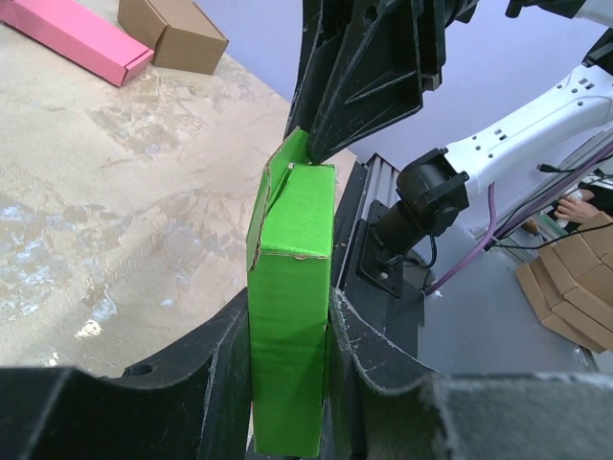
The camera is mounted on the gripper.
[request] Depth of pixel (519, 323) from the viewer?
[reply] Roughly 64.8 cm.
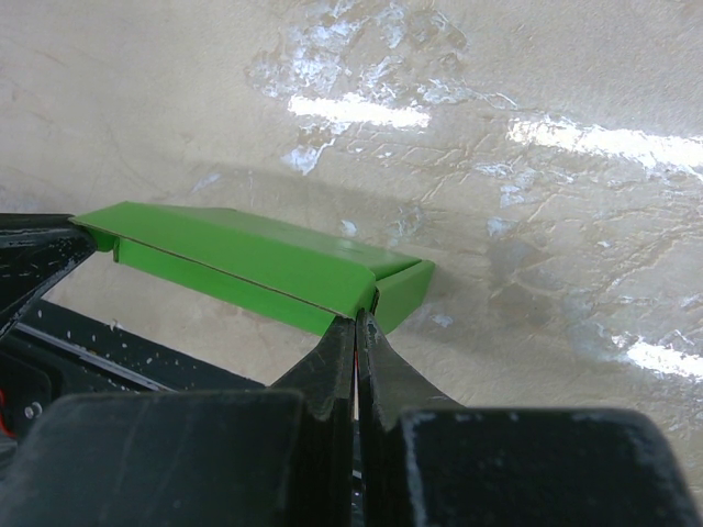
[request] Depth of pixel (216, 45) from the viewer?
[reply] Roughly 25.5 cm.
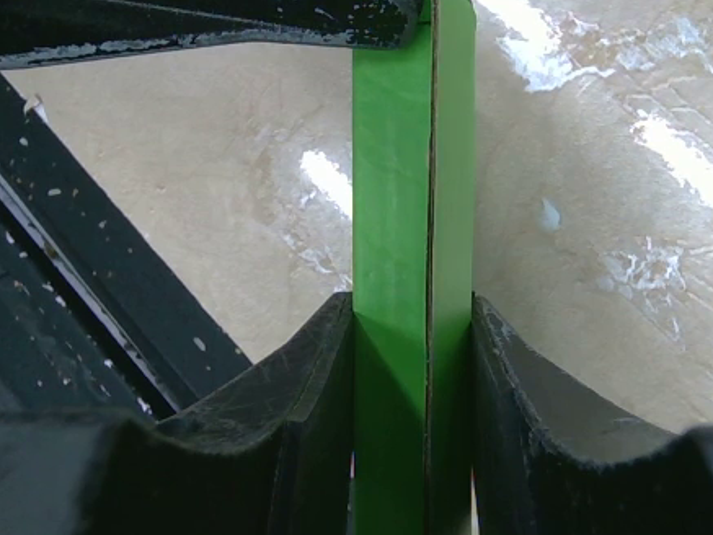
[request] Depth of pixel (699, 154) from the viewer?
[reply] Roughly 17.7 cm.
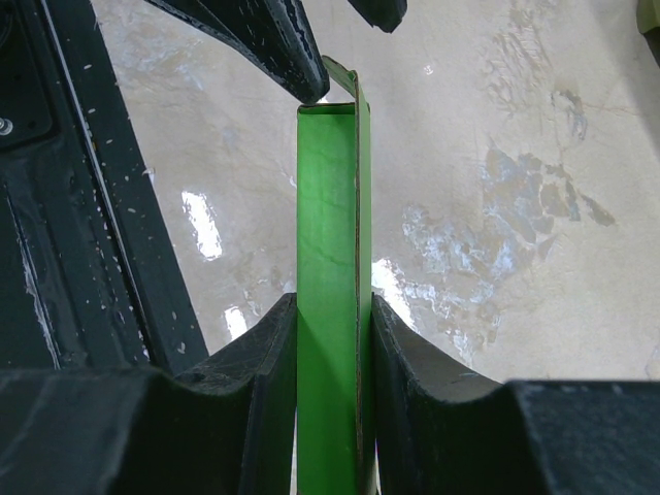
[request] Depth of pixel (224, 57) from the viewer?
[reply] Roughly 33.1 cm.
